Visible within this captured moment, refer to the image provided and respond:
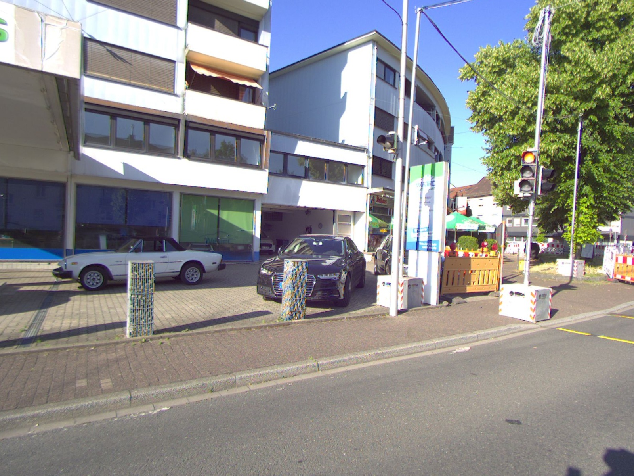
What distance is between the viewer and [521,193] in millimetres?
8003

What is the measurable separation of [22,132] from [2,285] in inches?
193

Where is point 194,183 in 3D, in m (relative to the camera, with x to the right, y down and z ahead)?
(-5.03, -2.17, 16.17)

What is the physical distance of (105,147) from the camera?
14.4 meters

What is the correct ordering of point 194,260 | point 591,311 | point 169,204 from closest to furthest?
point 591,311 < point 194,260 < point 169,204

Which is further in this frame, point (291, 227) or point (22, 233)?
point (291, 227)

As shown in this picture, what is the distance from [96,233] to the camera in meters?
15.1

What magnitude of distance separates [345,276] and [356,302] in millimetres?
605

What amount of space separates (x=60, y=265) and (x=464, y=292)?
1009 cm

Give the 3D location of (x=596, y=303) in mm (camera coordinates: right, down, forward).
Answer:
(7125, 1592, 9787)

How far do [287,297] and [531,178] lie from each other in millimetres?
5455

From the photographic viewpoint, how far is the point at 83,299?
25.9ft

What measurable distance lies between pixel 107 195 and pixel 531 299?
14.8 meters

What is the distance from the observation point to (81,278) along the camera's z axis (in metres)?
9.26

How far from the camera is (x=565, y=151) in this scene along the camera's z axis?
51.8ft

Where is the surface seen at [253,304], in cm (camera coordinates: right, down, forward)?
(-124, 126, 767)

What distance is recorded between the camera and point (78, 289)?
9012mm

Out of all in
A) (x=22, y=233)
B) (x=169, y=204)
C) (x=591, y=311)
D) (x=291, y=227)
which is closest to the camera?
(x=591, y=311)

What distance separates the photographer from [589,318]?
7863 millimetres

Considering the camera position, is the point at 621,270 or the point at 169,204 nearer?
the point at 169,204

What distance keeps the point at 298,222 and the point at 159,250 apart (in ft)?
50.0

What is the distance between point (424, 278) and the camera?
28.7 ft

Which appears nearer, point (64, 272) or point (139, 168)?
point (64, 272)
